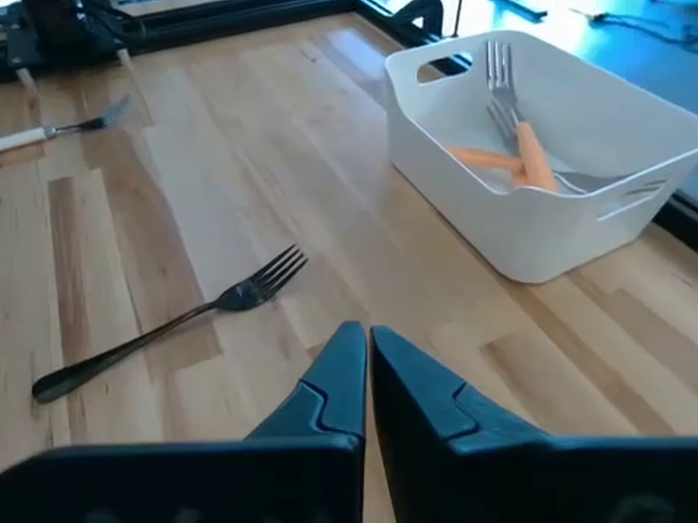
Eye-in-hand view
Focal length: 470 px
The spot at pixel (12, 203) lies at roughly 14.6 inches from the camera.
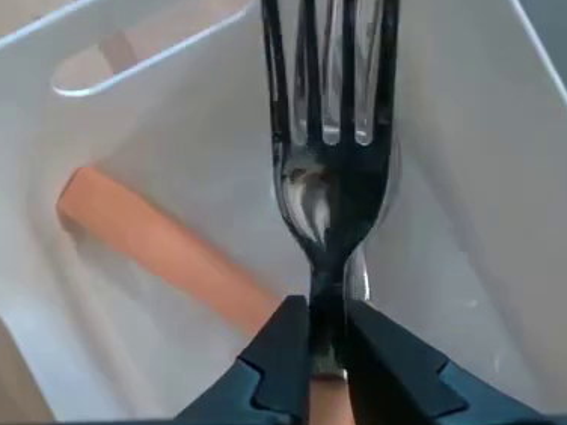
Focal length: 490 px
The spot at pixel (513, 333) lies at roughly 6.4 inches from the camera.
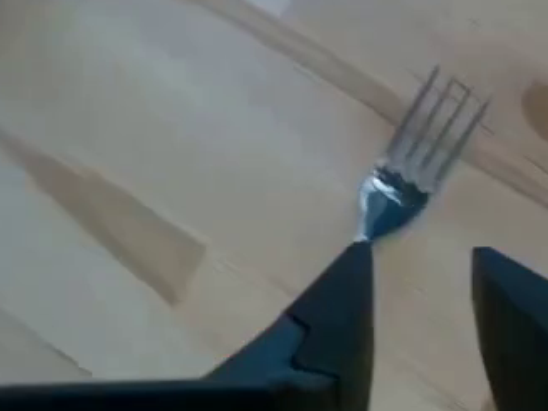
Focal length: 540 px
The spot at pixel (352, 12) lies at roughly 7.6 inches from the camera.
